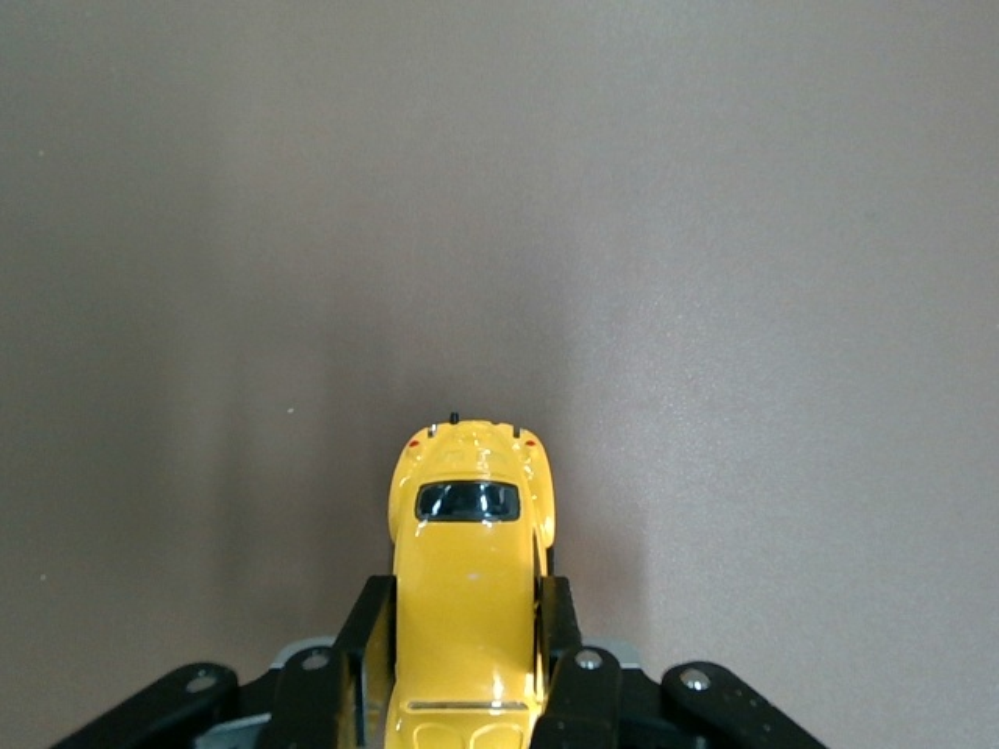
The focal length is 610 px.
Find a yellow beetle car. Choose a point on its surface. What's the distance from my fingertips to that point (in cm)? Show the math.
Where the fingertips would meet: pixel (466, 609), depth ≈ 16.4 cm
Yellow beetle car: pixel (470, 498), depth ≈ 14.2 cm
Forward = object depth - fingertip depth = 14.2 - 16.4 = -2.2 cm
Right of the fingertips ≈ 0.2 cm
Down from the fingertips ≈ -3.5 cm
Distance = √(forward² + right² + down²) = √((-2.2)² + 0.2² + (-3.5)²) = 4.1 cm
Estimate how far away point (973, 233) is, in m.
0.171
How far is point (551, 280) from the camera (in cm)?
17.5
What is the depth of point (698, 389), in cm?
17.2
